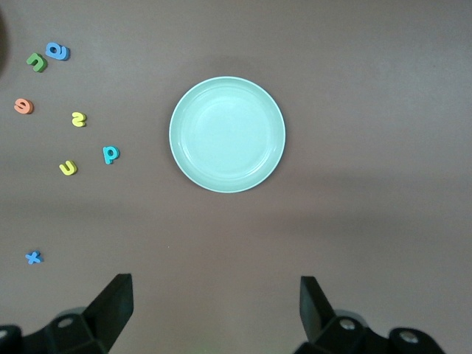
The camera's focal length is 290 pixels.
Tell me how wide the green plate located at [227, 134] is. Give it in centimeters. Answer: 20.0cm
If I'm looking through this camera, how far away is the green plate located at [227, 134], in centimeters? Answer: 50.9cm
